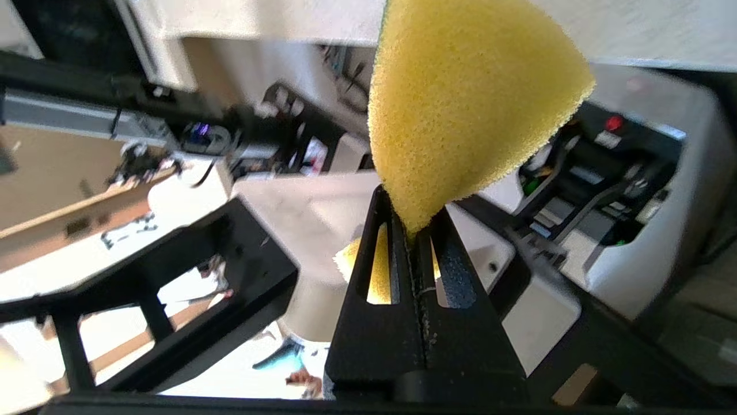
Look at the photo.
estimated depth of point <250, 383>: 3378 millimeters
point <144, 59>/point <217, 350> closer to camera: point <217, 350>
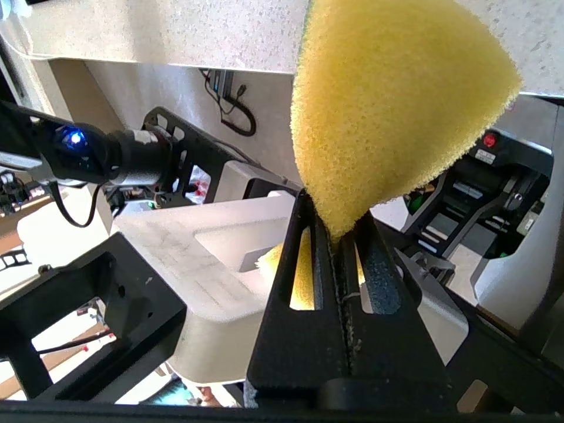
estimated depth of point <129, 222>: 294 millimeters
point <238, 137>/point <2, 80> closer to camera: point <2, 80>
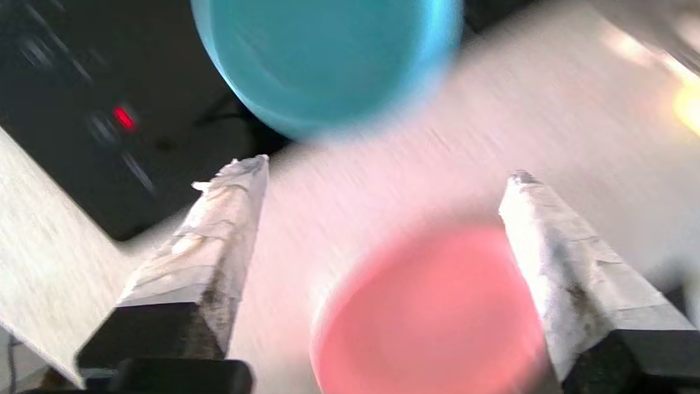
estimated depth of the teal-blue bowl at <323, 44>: 239 millimeters
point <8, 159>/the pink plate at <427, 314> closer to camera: point <8, 159>
